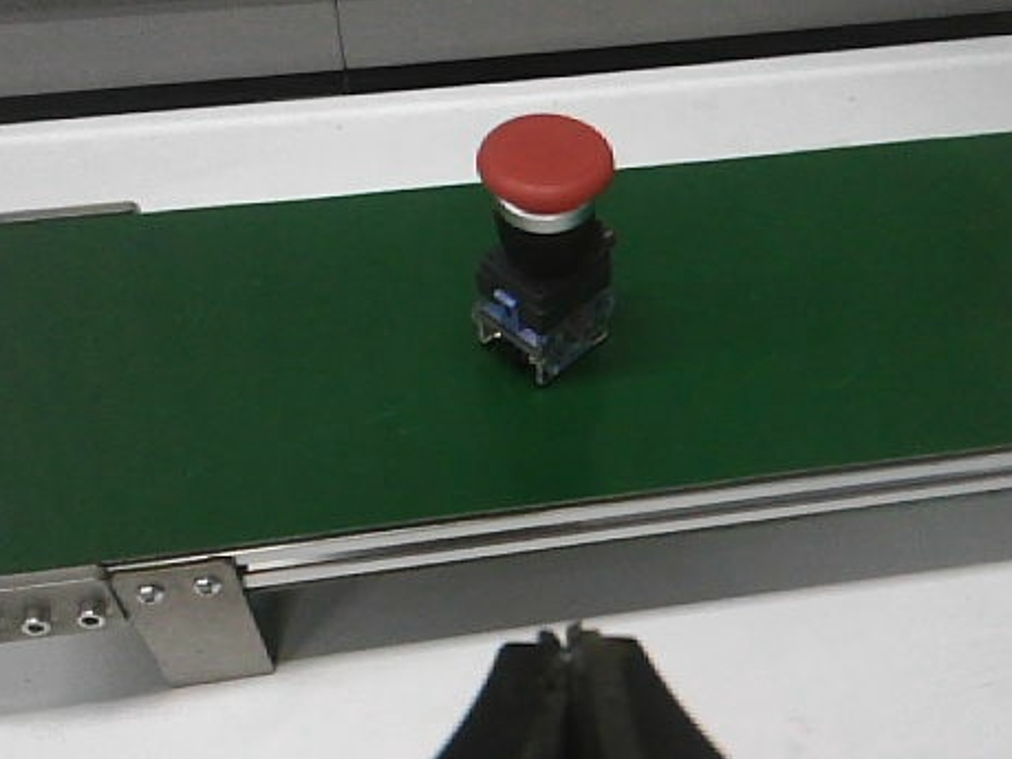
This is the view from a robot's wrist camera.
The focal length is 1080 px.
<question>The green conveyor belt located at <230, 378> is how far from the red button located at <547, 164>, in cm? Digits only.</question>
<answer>12.7</answer>
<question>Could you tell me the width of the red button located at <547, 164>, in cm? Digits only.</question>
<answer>3.7</answer>
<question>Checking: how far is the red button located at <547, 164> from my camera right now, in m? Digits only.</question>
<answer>0.288</answer>
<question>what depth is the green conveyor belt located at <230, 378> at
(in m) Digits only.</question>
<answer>0.344</answer>
